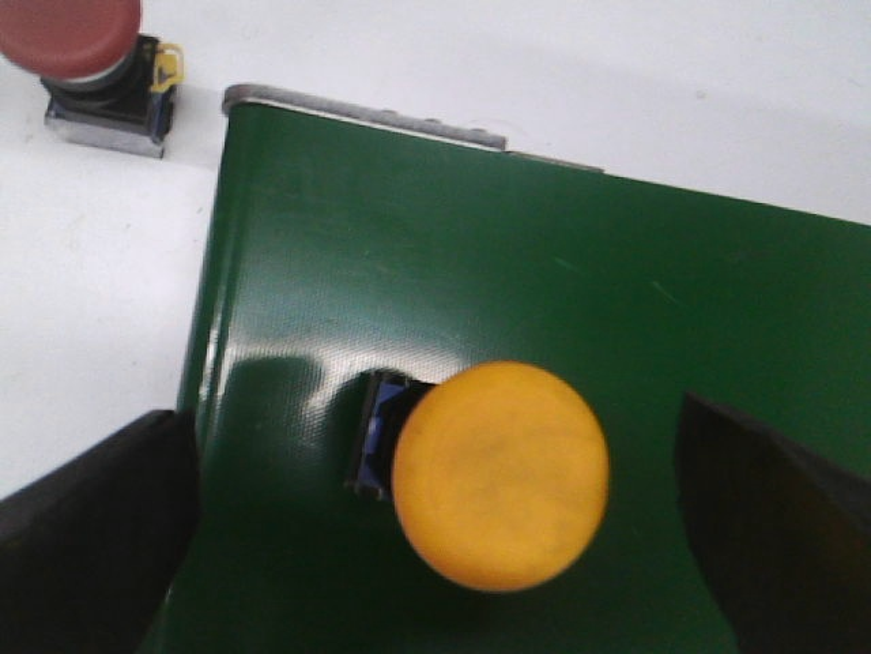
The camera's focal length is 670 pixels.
A person facing toward the camera: which side of the yellow button at 500,462 is the red button at 61,40 on for them, right or left? Return JSON.

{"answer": "right"}

If the yellow button at 500,462 were turned to face toward the red button at 61,40, which way would it face in the image, right or left? Return JSON.

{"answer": "left"}

Suppose the gripper picks items starting from the bottom of the frame and working up. Which of the yellow button at 500,462 or the red button at 61,40 does it pick first? Return JSON.

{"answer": "the yellow button"}

